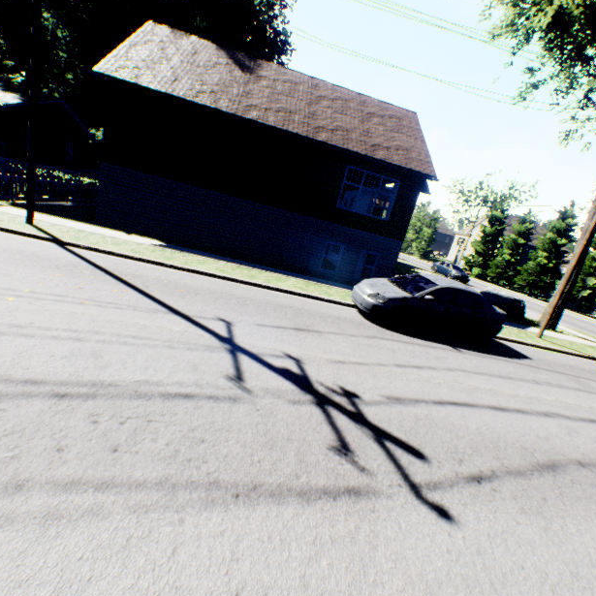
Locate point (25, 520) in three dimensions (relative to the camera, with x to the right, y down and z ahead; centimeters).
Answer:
(-185, 152, 211)

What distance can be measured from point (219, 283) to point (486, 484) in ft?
24.7

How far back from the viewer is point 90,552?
203cm

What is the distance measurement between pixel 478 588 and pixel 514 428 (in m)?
3.42

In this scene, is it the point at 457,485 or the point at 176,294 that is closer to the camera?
the point at 457,485

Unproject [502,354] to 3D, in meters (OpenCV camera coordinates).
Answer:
(6.27, 1.72, 9.52)

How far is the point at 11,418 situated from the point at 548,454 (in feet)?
22.3

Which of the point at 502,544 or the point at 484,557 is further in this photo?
the point at 502,544

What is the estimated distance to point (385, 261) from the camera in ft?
55.5

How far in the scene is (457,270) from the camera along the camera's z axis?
106 feet

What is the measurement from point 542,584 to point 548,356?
10.6 metres

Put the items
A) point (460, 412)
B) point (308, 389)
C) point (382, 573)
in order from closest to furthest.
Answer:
point (382, 573)
point (308, 389)
point (460, 412)

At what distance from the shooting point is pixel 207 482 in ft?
9.01

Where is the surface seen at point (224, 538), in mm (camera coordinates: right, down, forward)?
(-553, 1805, 2333)

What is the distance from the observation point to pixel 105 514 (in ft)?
7.48

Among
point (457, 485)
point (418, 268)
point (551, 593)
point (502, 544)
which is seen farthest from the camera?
point (418, 268)

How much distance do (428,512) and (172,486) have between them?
2461 mm

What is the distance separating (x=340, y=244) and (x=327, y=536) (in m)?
14.7

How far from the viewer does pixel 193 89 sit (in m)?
14.1

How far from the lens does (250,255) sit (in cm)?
1601

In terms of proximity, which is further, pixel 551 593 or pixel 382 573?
pixel 551 593

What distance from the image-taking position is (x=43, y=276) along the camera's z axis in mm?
6239

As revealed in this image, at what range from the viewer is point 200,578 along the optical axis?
2.06 metres
